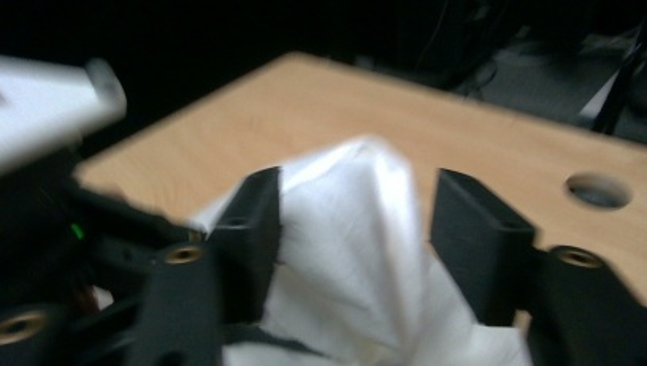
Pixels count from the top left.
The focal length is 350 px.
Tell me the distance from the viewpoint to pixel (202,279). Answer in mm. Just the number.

62

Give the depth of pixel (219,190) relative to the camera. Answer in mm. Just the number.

418

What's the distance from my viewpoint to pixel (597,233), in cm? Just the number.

28.8

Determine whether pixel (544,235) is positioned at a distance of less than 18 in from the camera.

yes

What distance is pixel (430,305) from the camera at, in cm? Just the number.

25.6

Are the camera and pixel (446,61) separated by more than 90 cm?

yes

